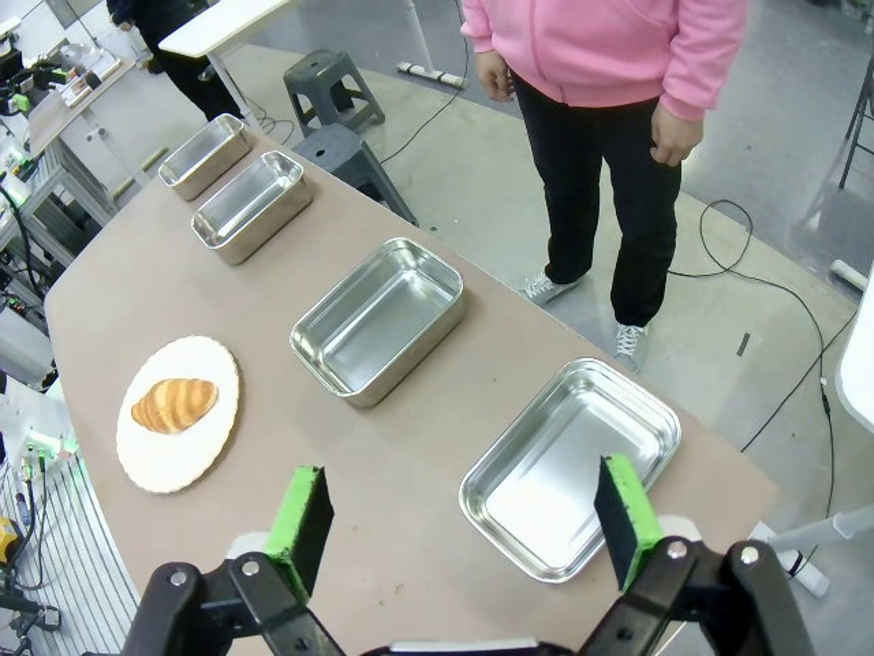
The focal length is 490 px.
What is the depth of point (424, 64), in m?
2.43
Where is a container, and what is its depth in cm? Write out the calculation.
Position in the image: (365, 335)
Edges: (320, 380), (441, 259)
Apparent span = √((441 − 320)² + (380 − 259)²) = 171 px
Physical span ≈ 18.9 cm
Distance from the camera = focal length × physical span ÷ apparent span = 490 × 18.9 ÷ 171 = 54.2 cm
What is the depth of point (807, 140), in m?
1.59
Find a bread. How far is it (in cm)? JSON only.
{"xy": [174, 403], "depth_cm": 56.6}
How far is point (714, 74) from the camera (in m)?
0.56
